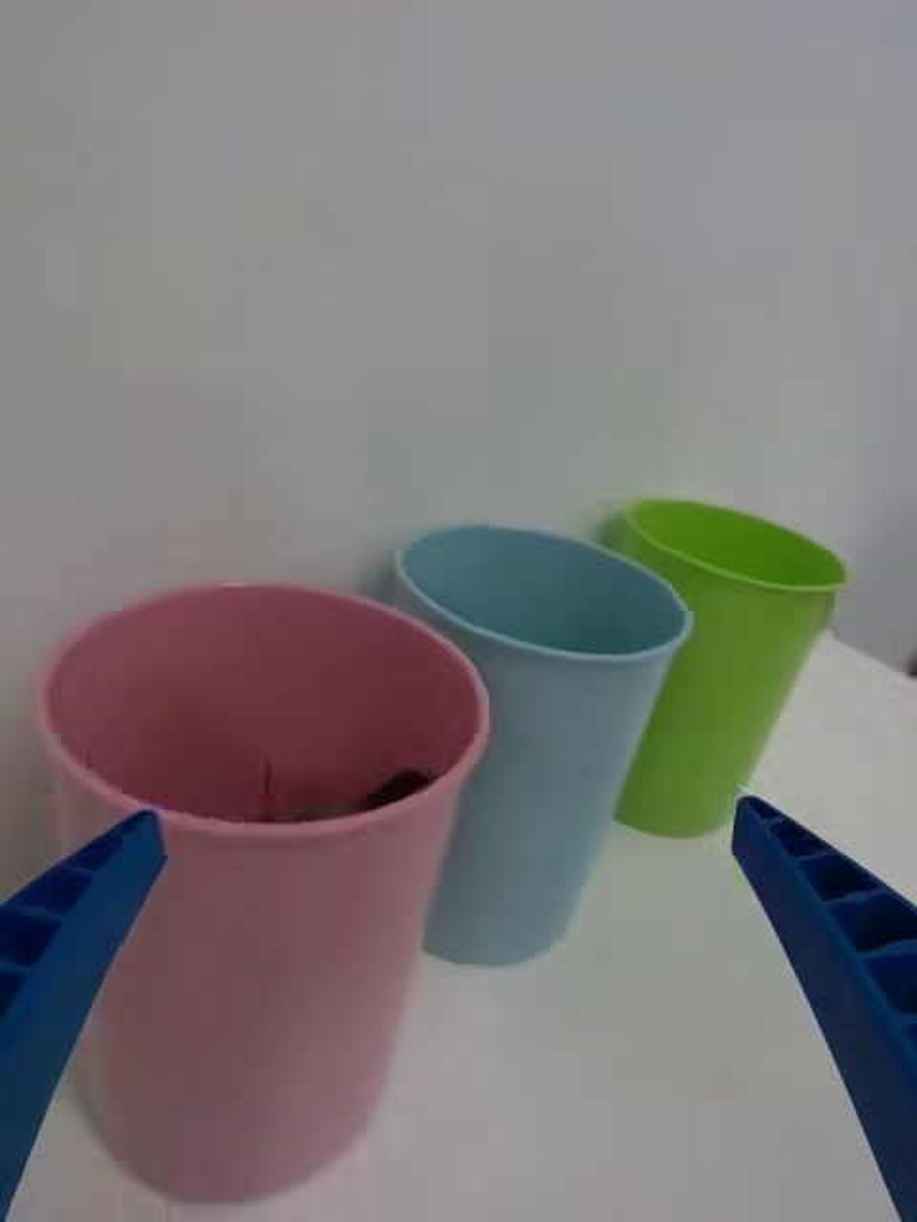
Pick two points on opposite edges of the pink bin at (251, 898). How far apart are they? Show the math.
Actual size ≈ 26.4 cm
Edge pixels: (246, 587), (317, 1170)
Apparent size = √((317 − 246)² + (1170 − 587)²) = 587 px
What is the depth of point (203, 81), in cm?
28.9
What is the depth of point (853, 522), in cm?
91.6
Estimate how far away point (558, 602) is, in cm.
49.7
